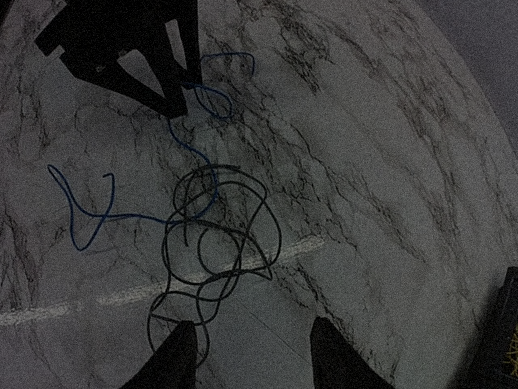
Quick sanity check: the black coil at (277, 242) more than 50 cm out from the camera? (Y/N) N.
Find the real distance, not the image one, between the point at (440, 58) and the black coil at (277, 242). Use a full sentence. As the crow flies, the point at (440, 58) to the black coil at (277, 242) is 37.3 cm.
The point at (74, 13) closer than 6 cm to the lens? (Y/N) N.
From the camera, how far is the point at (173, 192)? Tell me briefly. The point at (173, 192) is at a depth of 20.9 cm.
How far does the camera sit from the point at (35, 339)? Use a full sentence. The point at (35, 339) lies at roughly 15.7 cm from the camera.
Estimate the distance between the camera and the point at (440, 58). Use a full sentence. Relative to the camera, the point at (440, 58) sits at a depth of 32.2 cm.
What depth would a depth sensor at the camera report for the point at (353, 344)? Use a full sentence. Relative to the camera, the point at (353, 344) sits at a depth of 19.1 cm.
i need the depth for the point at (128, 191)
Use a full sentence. The estimated depth of the point at (128, 191) from the camera is 20.7 cm.
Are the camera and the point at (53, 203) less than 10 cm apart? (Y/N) N.
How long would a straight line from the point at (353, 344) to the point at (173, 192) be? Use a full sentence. A string stretched from the point at (353, 344) to the point at (173, 192) would measure 18.7 cm.
